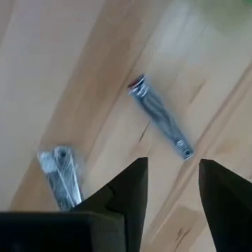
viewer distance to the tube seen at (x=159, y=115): 7 inches
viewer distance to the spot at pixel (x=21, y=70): 6 inches
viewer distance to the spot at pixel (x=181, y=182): 8 inches
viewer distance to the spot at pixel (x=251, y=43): 6 inches
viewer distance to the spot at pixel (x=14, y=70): 6 inches
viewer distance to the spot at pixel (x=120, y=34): 6 inches
